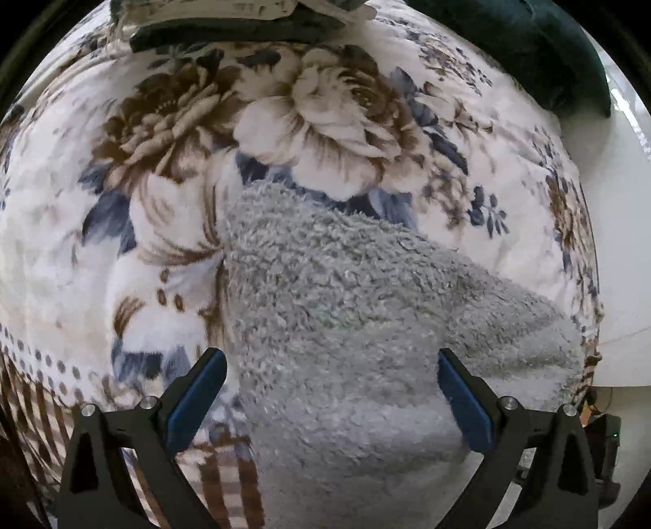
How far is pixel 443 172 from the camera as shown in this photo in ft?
0.664

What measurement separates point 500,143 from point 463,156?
0.115 m

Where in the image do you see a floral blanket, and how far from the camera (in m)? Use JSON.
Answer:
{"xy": [284, 114], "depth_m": 0.171}

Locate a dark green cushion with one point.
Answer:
[529, 53]

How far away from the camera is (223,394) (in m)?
0.138

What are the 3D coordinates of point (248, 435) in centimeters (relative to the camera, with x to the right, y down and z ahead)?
(-5.0, 10.4, 13.5)

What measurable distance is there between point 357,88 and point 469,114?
167 millimetres

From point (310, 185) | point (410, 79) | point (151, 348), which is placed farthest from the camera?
point (410, 79)

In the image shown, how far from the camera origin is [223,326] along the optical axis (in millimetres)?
144

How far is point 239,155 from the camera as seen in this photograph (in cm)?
15.9

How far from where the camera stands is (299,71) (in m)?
0.182

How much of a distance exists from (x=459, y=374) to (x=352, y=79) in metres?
0.270

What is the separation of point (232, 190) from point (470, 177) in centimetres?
22.6

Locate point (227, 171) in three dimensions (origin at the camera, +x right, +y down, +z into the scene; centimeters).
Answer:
(-6.9, -7.5, 15.6)

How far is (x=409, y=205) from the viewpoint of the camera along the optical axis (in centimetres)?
18.8

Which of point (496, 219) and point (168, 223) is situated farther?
point (496, 219)

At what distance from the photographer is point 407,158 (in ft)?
0.640

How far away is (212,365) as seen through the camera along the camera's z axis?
92 millimetres

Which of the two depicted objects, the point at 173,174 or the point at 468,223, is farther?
the point at 468,223
